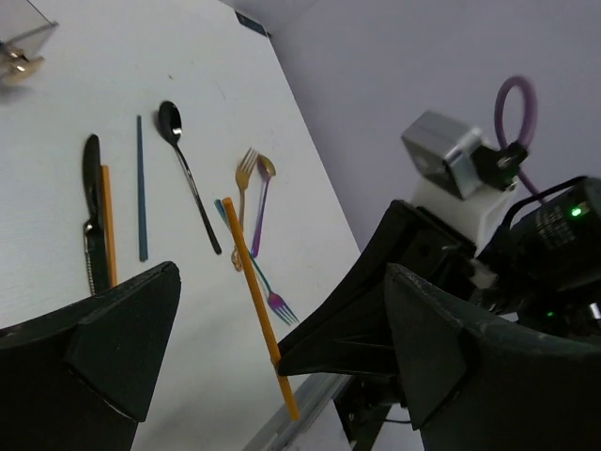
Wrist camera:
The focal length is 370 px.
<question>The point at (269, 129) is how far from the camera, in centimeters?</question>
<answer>70.3 cm from the camera.</answer>
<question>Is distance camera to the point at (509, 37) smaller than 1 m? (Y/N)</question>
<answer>Y</answer>
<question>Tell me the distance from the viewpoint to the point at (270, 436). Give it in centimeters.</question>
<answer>44.3 cm, roughly.</answer>
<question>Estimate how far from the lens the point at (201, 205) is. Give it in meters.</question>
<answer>I'd estimate 0.484 m.</answer>
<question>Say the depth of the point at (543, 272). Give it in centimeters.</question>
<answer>Depth: 23.2 cm.</answer>
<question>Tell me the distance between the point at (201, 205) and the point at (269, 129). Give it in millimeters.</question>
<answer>Best guess: 281 mm.</answer>
